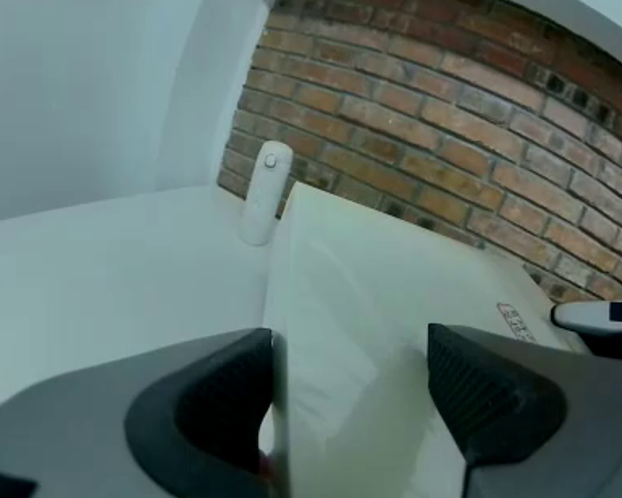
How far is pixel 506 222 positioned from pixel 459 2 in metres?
0.537

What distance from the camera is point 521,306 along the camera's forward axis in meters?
0.134

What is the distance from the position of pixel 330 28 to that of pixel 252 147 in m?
0.388

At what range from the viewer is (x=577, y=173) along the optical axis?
0.331 m

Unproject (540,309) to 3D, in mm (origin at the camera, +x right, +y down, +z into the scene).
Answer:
(171, 54, 138)

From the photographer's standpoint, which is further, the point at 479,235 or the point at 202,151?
the point at 202,151

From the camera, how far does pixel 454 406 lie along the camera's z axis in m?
0.071

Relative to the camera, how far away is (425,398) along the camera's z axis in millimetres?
87

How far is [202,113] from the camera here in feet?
1.930

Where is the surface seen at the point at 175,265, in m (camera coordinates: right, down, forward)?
(-0.236, 0.034, 0.412)

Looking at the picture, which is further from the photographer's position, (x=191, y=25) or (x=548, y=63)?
(x=191, y=25)

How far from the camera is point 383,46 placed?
0.432 m

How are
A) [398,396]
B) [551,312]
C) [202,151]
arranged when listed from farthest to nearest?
[202,151], [551,312], [398,396]

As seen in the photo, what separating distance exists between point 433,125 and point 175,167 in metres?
0.662

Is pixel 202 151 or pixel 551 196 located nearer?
pixel 551 196

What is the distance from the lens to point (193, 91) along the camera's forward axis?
52.4 centimetres

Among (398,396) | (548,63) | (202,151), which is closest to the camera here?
(398,396)

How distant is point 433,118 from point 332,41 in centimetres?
32.8

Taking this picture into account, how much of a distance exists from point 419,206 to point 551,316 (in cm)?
40.5

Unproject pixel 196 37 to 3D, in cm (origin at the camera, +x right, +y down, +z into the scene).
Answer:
(-29.6, -48.2, 43.7)

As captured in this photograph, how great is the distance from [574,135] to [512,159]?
0.168m

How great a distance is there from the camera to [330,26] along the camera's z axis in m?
0.465

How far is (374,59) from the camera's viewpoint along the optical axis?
452 millimetres
